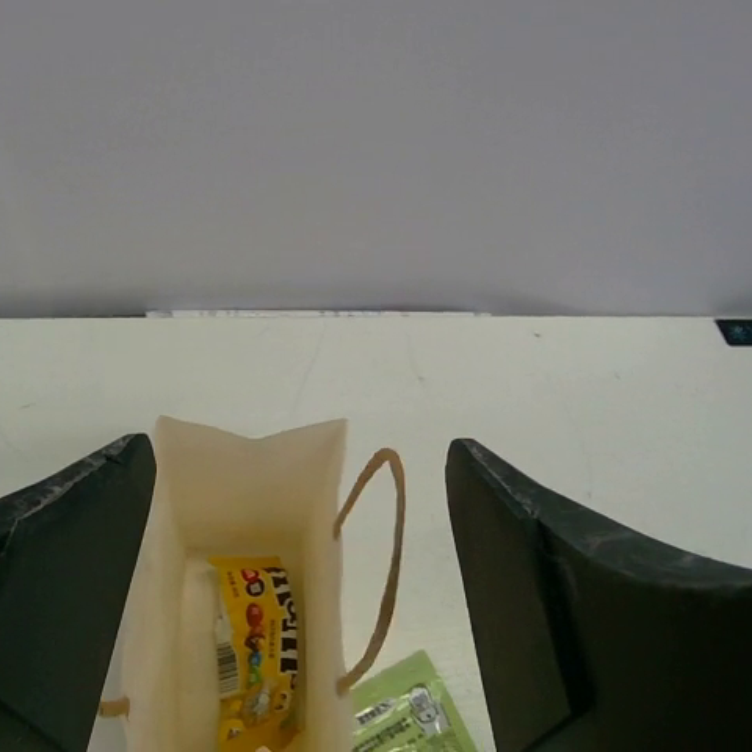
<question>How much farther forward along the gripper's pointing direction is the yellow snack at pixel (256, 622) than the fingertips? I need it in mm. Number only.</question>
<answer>47</answer>
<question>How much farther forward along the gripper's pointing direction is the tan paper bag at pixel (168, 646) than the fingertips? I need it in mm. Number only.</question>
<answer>34</answer>
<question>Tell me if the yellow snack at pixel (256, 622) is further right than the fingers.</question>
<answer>No</answer>
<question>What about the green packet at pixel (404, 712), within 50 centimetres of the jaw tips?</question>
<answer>Yes</answer>
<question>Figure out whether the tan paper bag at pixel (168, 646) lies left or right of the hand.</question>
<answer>left</answer>
